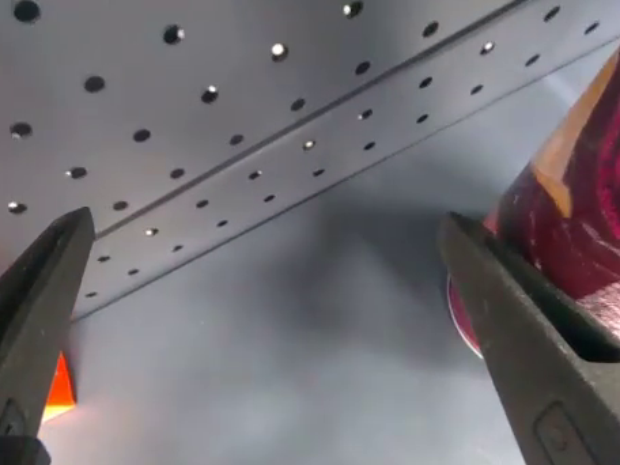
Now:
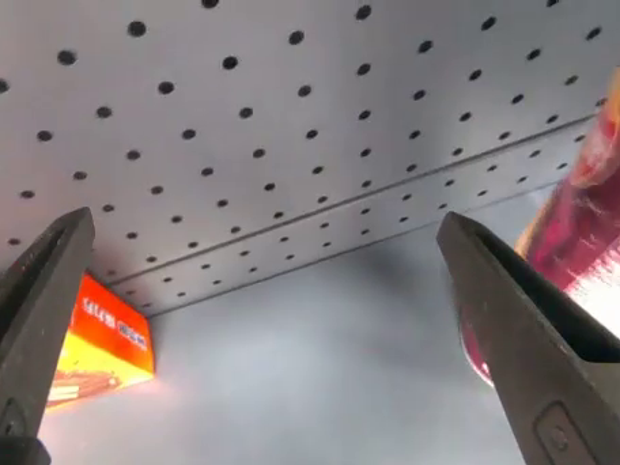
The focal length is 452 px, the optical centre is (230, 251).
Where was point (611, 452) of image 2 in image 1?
on the gripper
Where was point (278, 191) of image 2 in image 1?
[160, 137]
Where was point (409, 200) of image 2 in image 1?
[372, 118]
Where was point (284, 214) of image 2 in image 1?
[187, 169]
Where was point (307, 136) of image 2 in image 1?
[170, 38]
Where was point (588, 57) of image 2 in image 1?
out of view
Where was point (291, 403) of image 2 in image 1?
[249, 418]
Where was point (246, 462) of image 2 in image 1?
out of view
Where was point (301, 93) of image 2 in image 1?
out of view
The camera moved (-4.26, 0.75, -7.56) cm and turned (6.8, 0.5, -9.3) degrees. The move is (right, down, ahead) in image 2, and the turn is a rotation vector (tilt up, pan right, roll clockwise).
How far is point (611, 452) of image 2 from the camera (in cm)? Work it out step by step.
Match in image 1: it moves with the camera, so can't triangulate
Estimated depth ≈ 6.8 cm
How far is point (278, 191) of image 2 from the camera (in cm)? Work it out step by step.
Match in image 1: (160, 137)
Lens distortion: small
Corrected for the turn = (160, 137) rotated by (-6.8, -0.5, 9.3) degrees = (172, 183)
Parallax in x = 172 − 278 = -106 px
Pixels from centre = 172 − 230 = -58 px
Depth = (focal length × move right − pixels from centre × move ahead) / parallax = (452 × (-4.26) − (-58) × (-7.56)) / (-106) = (-1925.52 − 438.48) / (-106) = -2364 / (-106) = 22.3 cm
